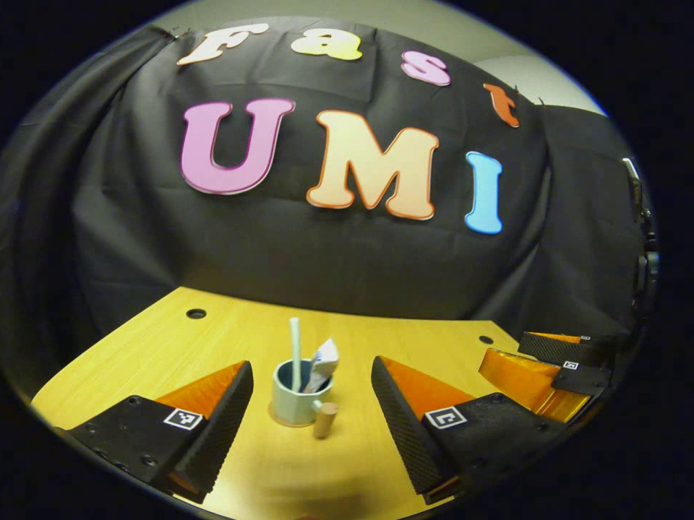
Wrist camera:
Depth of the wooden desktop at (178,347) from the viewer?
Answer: Roughly 34.5 cm.
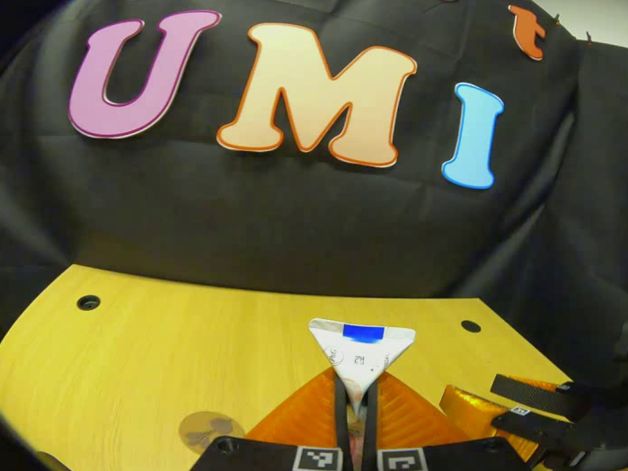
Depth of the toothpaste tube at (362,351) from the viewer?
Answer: Roughly 12.8 cm.
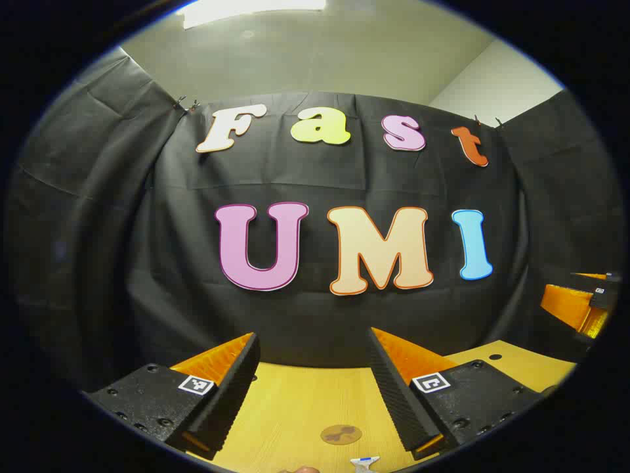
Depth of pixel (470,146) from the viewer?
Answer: Roughly 73.8 cm.
